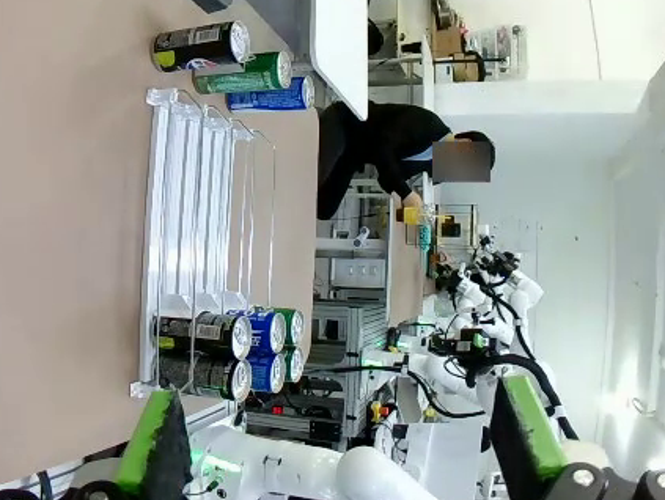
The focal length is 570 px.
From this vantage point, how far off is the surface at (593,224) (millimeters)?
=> 4992 mm
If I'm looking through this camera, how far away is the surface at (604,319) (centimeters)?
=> 495.5 cm
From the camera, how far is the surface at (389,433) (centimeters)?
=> 290.3 cm
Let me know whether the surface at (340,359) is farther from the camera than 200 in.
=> no
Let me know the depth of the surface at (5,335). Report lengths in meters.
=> 0.453 m
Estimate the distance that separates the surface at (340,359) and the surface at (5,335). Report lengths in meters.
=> 2.423 m
